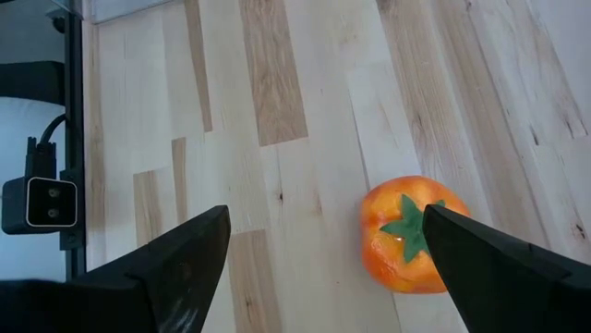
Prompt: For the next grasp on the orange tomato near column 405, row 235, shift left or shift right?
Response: For the orange tomato near column 405, row 235, it's right.

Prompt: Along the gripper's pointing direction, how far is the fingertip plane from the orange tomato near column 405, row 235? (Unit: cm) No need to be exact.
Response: Roughly 6 cm ahead of the tips.

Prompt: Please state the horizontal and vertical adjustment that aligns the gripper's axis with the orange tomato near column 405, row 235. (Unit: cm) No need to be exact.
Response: Shift 5 cm to the right and 5 cm down.

